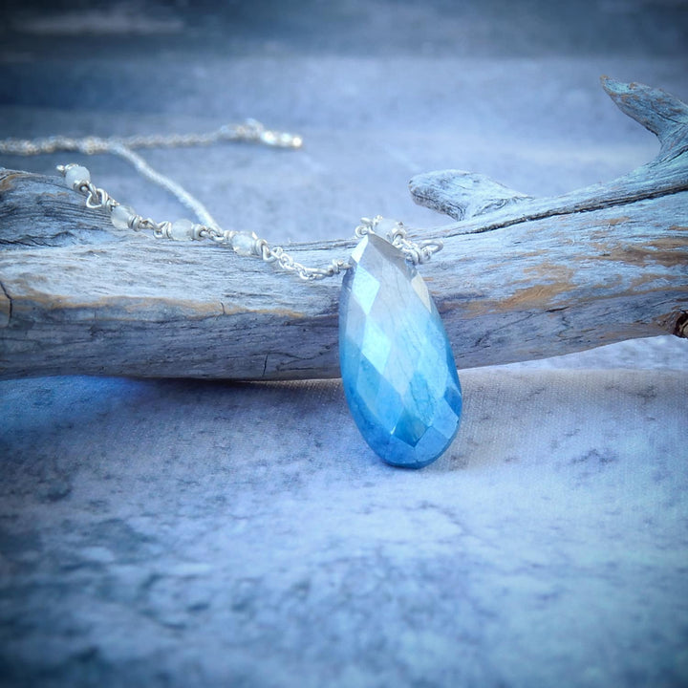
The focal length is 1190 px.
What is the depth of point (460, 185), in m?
0.194
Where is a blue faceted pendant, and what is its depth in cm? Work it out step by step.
Pixel: (397, 358)
Endpoints: (368, 234), (419, 467)
Size in the image = √((419 − 368)² + (467 − 234)²) = 239 px
Physical size ≈ 3.1 cm
Distance from the camera = focal length × physical size / size in the image = 1190 × 3.1 / 239 = 15.4 cm
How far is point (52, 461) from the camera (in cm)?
15.3
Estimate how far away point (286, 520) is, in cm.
14.2
